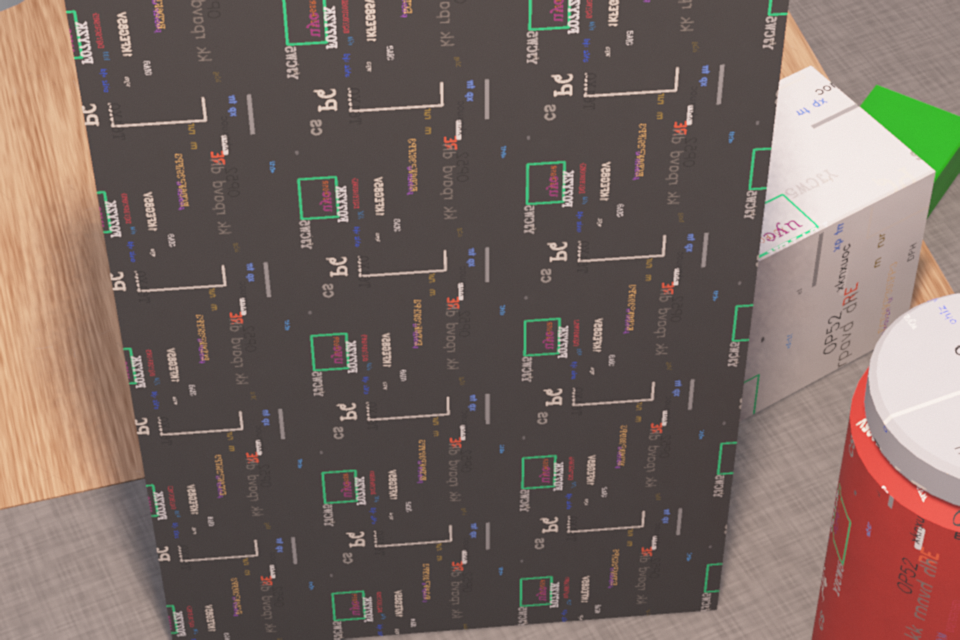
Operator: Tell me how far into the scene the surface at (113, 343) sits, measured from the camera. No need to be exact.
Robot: Looks like 87 cm.
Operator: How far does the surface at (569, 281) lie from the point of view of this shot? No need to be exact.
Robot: It's roughly 67 cm from the lens.
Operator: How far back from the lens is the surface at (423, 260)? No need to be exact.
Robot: Estimated at 65 cm.
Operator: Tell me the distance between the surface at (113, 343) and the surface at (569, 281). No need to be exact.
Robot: My estimate is 26 cm.
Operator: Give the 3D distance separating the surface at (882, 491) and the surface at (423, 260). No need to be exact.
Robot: Roughly 14 cm.
